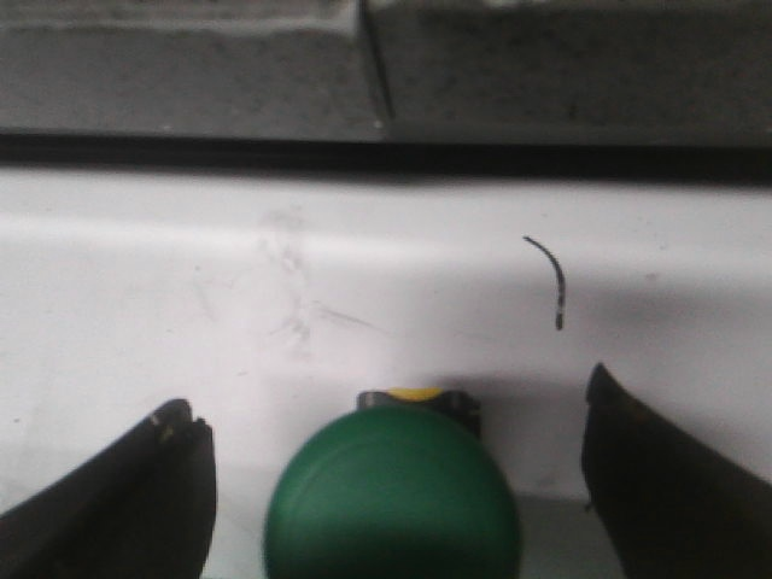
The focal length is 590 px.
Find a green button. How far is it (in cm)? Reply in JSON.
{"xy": [395, 495], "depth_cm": 8.6}
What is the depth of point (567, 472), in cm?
15.7
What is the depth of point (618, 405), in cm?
10.3
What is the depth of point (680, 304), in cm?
16.2
